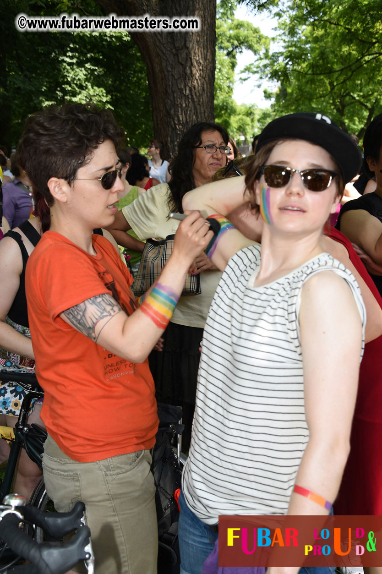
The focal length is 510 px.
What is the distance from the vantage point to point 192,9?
5.79 metres

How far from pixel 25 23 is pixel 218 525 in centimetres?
1122

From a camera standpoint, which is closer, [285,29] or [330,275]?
[330,275]

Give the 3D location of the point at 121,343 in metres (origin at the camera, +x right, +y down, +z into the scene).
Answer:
(-0.22, 0.18, 1.58)

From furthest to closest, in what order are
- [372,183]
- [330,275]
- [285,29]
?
[285,29] > [372,183] > [330,275]

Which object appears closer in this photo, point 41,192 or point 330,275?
point 330,275

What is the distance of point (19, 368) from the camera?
2699 millimetres

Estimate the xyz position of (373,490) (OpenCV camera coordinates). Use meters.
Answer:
(0.76, 0.85, 2.13)

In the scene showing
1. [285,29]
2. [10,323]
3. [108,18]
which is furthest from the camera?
[285,29]

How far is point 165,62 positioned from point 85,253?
4743mm

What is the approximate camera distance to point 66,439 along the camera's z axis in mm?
1771

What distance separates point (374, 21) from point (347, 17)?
2.05 ft

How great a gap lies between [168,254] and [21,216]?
362 cm

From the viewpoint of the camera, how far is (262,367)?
1.30 metres

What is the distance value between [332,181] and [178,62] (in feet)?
16.6

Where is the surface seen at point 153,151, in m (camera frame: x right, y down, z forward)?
(-0.66, -2.36, 8.80)

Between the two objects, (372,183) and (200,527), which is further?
(372,183)

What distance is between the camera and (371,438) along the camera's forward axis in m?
2.11

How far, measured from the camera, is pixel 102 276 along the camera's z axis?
1.93 m

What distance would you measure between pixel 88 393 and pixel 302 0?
895cm

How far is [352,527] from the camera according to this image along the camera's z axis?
2.24m

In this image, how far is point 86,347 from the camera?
175 cm

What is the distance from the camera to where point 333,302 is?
116cm
